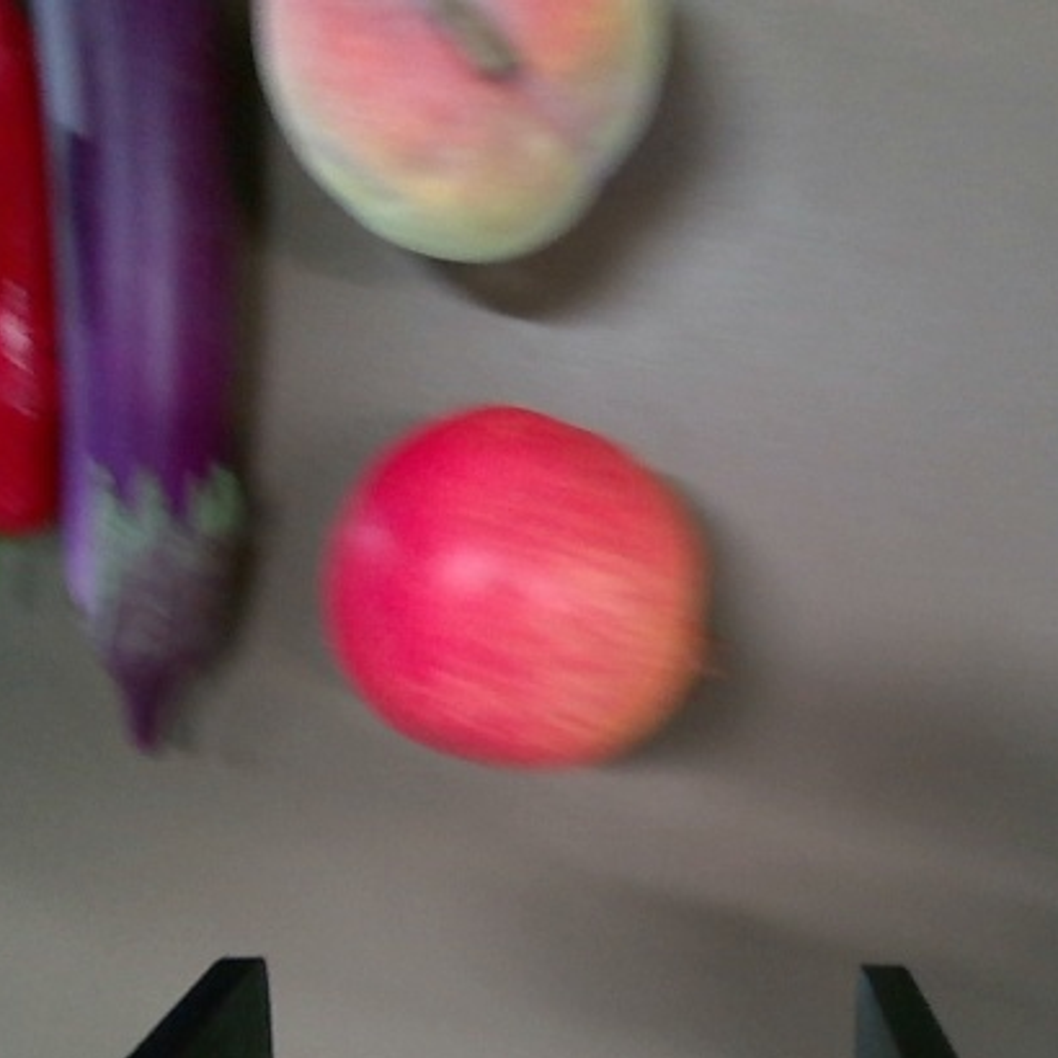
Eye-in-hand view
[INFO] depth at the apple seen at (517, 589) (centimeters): 18.7
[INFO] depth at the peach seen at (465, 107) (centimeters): 18.2
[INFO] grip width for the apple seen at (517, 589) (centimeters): 7.6
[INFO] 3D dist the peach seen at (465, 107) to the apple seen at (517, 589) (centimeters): 8.9
